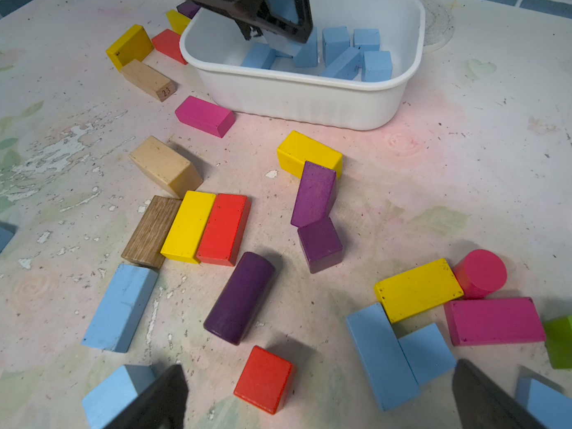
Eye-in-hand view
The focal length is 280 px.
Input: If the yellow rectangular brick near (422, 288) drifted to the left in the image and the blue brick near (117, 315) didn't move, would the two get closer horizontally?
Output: Yes.
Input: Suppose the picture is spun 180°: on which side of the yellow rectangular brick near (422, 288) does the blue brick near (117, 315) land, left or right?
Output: Right.
